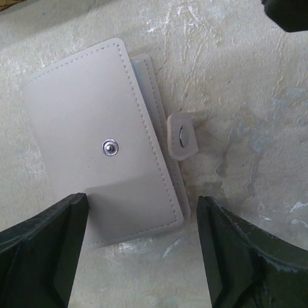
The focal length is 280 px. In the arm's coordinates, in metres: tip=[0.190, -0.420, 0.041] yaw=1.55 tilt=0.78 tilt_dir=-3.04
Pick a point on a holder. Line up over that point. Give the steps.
Holder: pixel (101, 138)
Spot straight below the gripper: (141, 201)
Gap right in the image ≈ -0.022 m
Gap up in the image ≈ 0.034 m
Image right, in the arm's axes = (cos(yaw), sin(yaw)) = (cos(1.55), sin(1.55)) = (0.021, 1.000)
Image up, in the arm's axes = (-sin(yaw), cos(yaw)) = (-1.000, 0.021)
Move = gap right × image right + gap up × image up = -0.022 × (0.021, 1.000) + 0.034 × (-1.000, 0.021) = (-0.034, -0.021) m
New position = tip + move = (0.190, -0.420) + (-0.034, -0.021) = (0.156, -0.441) m
Length of the move = √((-0.034)² + (-0.021)²) = 0.040 m
Lined up to begin with (within 0.02 m)? 0.040 ≥ 0.02, so no
